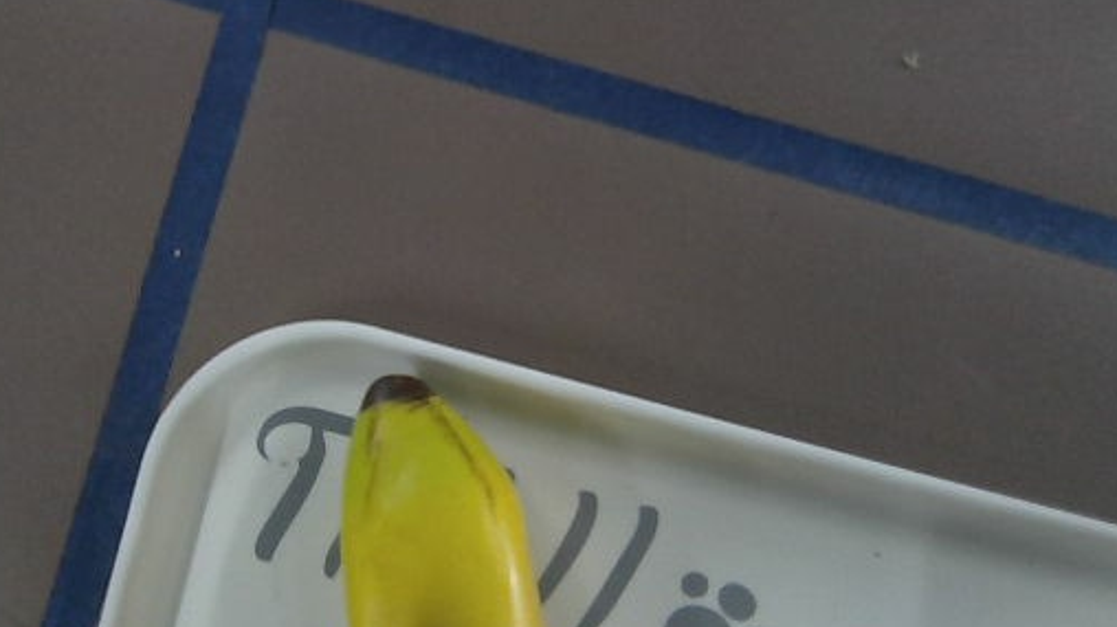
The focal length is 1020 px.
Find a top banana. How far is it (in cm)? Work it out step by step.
Pixel: (443, 595)
Endpoints: (351, 619), (536, 595)
Size in the image = sqrt((536 - 351)^2 + (619 - 595)^2) = 187 px
Real size: about 3.0 cm
Depth = focal length * real size / size in the image = 1020 * 3.0 / 187 = 16.4 cm
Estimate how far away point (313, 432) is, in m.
0.196
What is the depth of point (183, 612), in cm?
19.5
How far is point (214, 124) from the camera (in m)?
0.201
